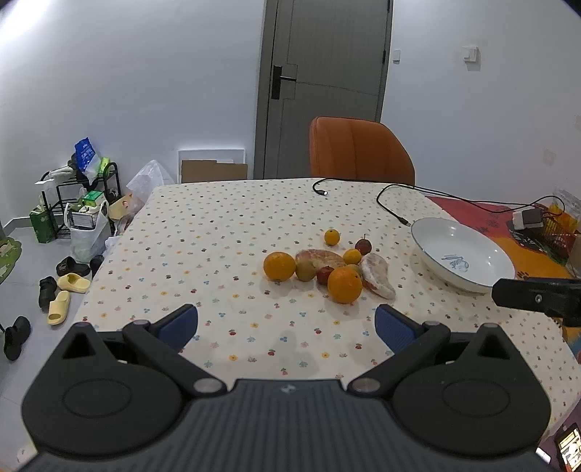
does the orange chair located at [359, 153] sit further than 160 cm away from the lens Nope
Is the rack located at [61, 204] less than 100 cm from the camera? Nope
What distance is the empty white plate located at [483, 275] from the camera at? Around 37 cm
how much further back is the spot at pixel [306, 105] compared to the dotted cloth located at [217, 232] Around 122 cm
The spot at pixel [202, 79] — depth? Around 143 cm
